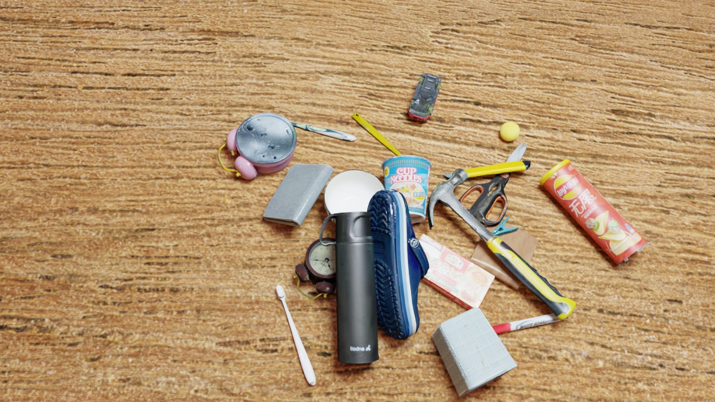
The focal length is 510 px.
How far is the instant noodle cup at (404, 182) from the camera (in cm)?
96.9
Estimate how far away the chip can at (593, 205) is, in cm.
98.6
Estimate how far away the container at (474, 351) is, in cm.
84.7
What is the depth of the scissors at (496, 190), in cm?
103.4
